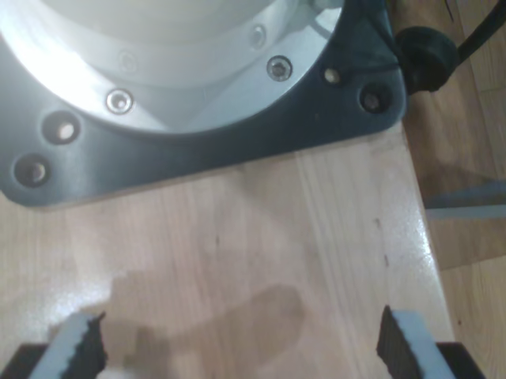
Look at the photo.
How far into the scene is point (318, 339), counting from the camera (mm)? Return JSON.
{"answer_mm": 176}
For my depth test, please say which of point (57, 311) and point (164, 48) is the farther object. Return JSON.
{"answer": "point (57, 311)"}
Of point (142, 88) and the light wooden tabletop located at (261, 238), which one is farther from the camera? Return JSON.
{"answer": "light wooden tabletop located at (261, 238)"}
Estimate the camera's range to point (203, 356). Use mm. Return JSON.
{"answer_mm": 172}
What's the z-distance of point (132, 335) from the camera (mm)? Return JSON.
{"answer_mm": 170}
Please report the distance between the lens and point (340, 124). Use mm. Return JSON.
{"answer_mm": 176}
